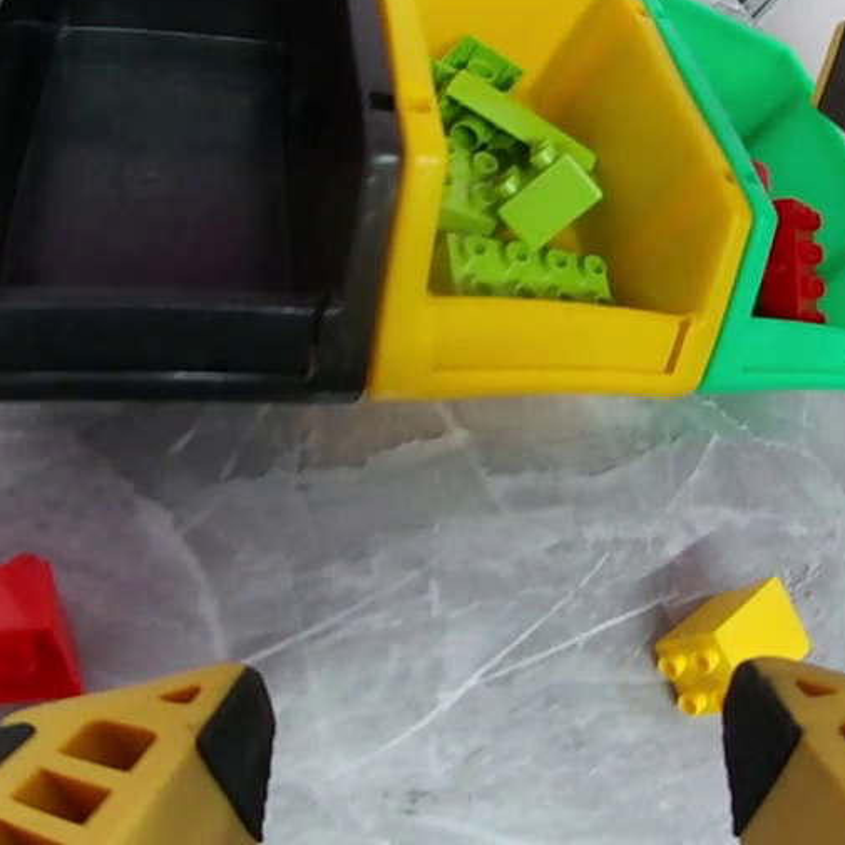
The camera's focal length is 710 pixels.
Which direction, right or left, do you sweep the yellow lego near [727, 641] to get it closer to the gripper, as the camera sees it? Left
Is the statement 'the yellow lego near [727, 641] is to the left of the gripper, as the camera sees it' true or false? False
